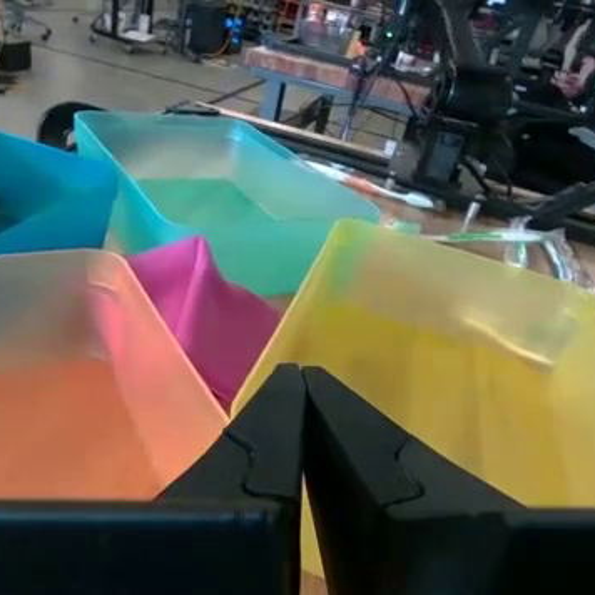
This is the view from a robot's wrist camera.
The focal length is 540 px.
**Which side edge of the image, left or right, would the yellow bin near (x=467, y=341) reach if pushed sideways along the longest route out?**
left

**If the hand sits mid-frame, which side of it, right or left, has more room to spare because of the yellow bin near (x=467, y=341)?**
left

